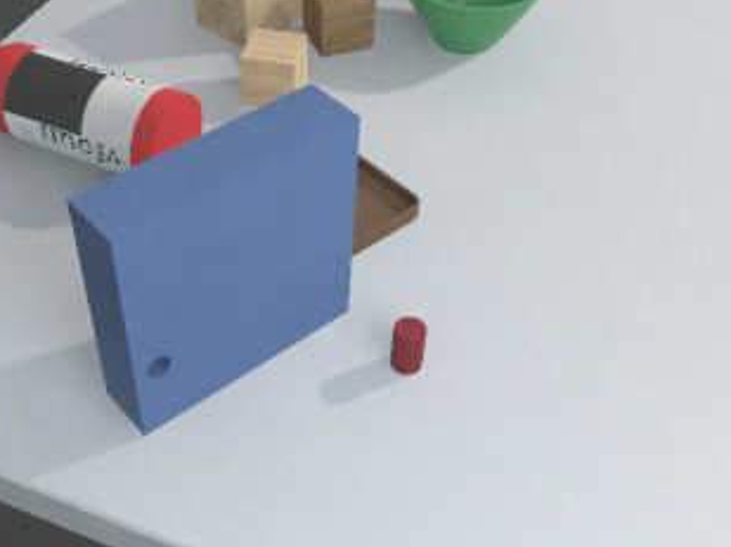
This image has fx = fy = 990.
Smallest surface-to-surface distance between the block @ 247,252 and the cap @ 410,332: 3.9 cm
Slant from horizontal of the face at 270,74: 89 deg
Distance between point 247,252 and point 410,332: 10.1 cm
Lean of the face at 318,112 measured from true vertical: 90 deg
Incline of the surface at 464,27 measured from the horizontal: 60 deg
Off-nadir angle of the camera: 45 deg
